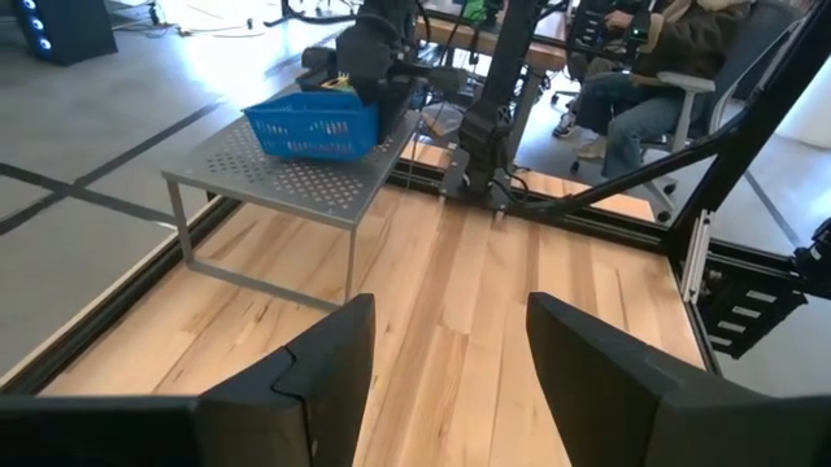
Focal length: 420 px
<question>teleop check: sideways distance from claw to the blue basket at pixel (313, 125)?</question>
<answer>12.8 centimetres to the left</answer>
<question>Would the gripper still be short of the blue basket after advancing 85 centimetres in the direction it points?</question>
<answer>No</answer>
